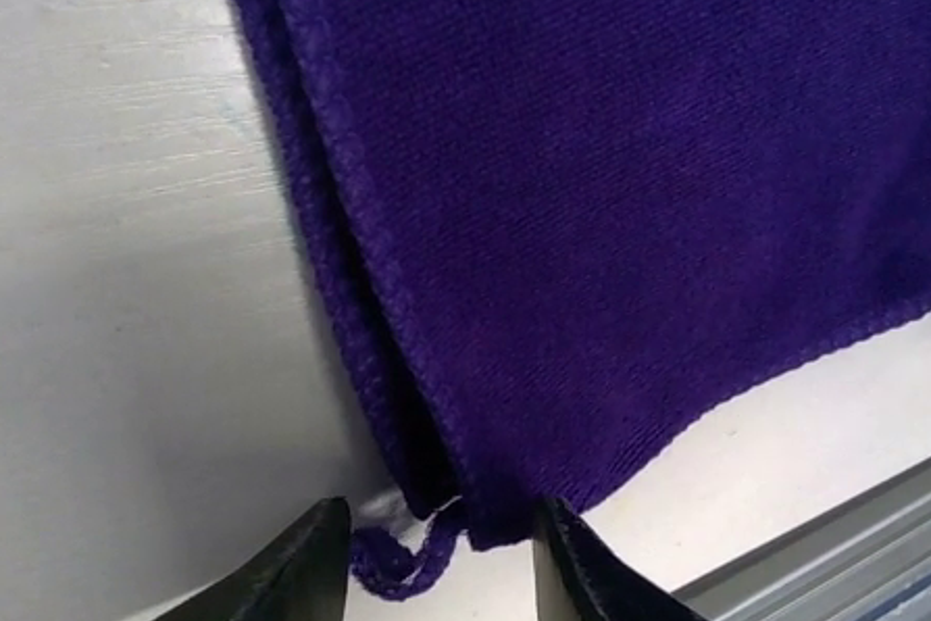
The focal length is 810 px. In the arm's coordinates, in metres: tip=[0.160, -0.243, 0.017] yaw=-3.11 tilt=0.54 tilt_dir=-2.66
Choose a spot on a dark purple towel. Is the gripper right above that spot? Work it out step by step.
Dark purple towel: at (627, 130)
Spot straight below the gripper: (435, 497)
Offset right in the picture ≈ 0.038 m
Offset up in the picture ≈ 0.062 m
Picture right, in the arm's axes = (cos(yaw), sin(yaw)) = (cos(-3.11), sin(-3.11)) = (-1.000, -0.032)
Picture up, in the arm's axes = (-sin(yaw), cos(yaw)) = (0.032, -1.000)
Move = offset right · picture right + offset up · picture up = 0.038 · (-1.000, -0.032) + 0.062 · (0.032, -1.000) = (-0.036, -0.063) m
New position = tip + move = (0.160, -0.243) + (-0.036, -0.063) = (0.124, -0.306) m
Length of the move = √((-0.036)² + (-0.063)²) = 0.073 m
Lined up (within 0.02 m)? 0.073 ≥ 0.02, so no
